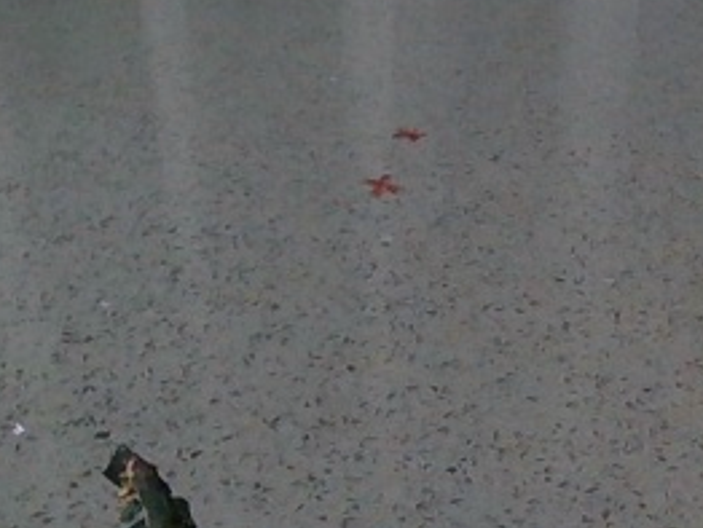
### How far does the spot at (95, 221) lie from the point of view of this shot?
It's roughly 0.384 meters from the lens.

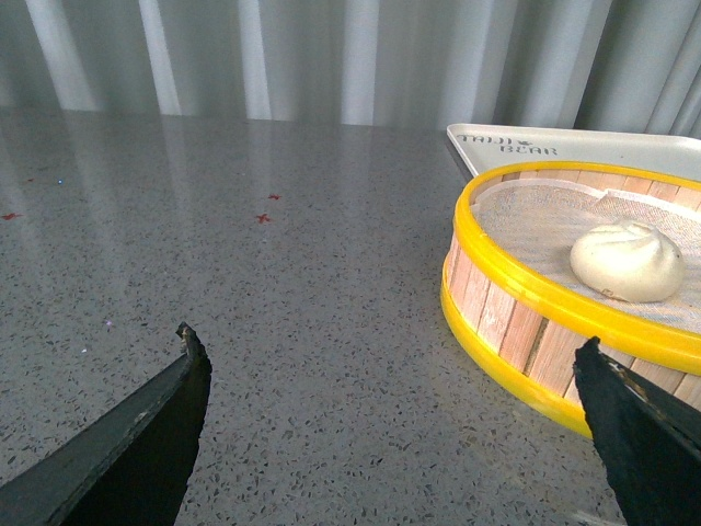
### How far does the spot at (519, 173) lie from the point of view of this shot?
It's roughly 0.334 meters from the lens.

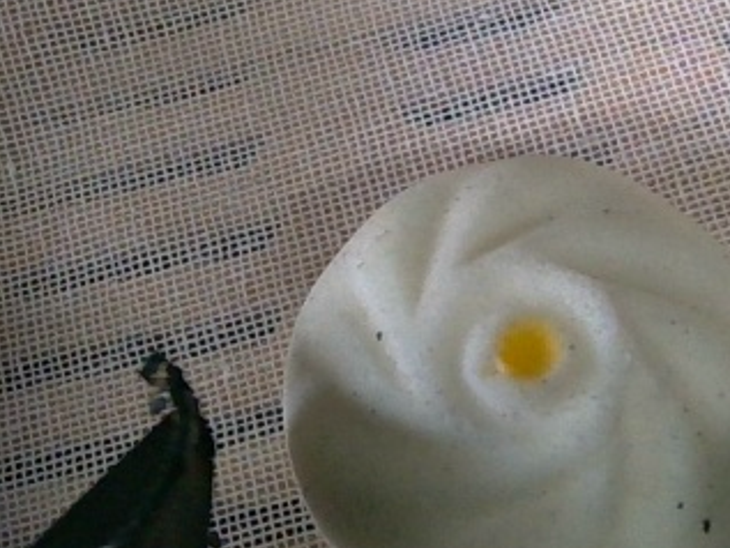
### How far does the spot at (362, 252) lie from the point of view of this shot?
It's roughly 0.096 meters from the lens.

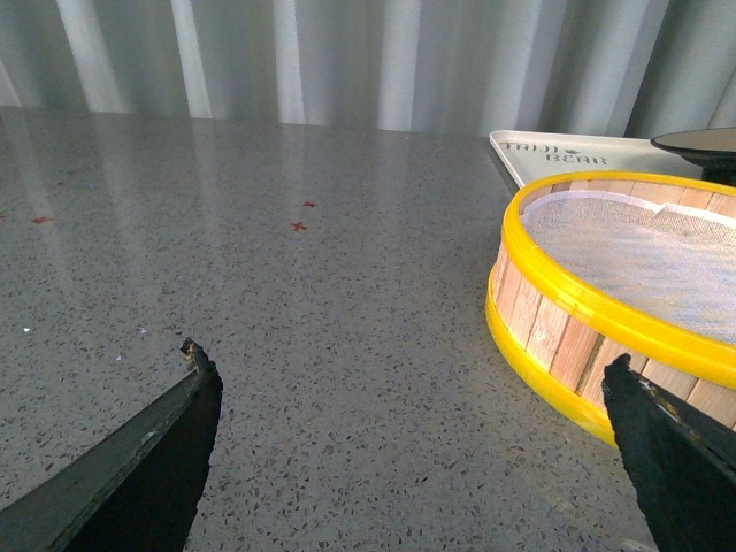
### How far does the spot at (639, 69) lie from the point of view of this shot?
It's roughly 0.631 meters from the lens.

